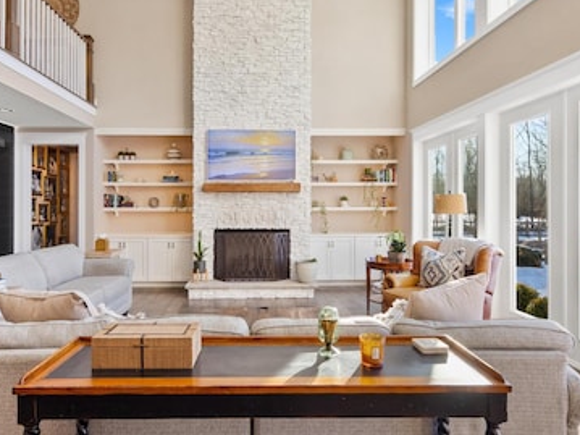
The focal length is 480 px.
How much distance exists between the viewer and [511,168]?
4.90m

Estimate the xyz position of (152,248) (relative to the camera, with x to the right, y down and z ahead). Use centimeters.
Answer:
(-211, 46, 721)

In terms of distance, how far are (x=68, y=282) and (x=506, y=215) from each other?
175 inches

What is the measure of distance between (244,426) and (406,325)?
2.48ft

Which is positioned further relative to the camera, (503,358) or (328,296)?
(328,296)

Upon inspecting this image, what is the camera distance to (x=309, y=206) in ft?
23.5

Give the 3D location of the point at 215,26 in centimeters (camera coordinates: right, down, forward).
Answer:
(-110, -279, 686)

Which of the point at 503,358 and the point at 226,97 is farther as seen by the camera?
the point at 226,97

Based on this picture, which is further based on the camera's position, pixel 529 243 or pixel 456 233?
pixel 456 233

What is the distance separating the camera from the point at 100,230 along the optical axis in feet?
23.8

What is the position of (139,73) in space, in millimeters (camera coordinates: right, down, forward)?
(-2297, -2189, 7084)

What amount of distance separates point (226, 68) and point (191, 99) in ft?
2.47

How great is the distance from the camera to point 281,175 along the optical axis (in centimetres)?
704

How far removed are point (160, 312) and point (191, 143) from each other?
9.52 ft

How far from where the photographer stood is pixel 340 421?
184 cm

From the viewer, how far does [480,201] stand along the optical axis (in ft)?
17.3

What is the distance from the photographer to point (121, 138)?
24.3ft

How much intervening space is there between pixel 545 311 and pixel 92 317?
3.93m

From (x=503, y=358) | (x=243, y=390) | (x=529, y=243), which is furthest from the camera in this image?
(x=529, y=243)

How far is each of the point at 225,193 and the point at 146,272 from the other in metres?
1.73

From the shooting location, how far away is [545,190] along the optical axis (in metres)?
4.36

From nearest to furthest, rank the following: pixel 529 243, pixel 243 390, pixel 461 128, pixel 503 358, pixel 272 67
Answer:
pixel 243 390
pixel 503 358
pixel 529 243
pixel 461 128
pixel 272 67

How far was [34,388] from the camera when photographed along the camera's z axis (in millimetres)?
1317
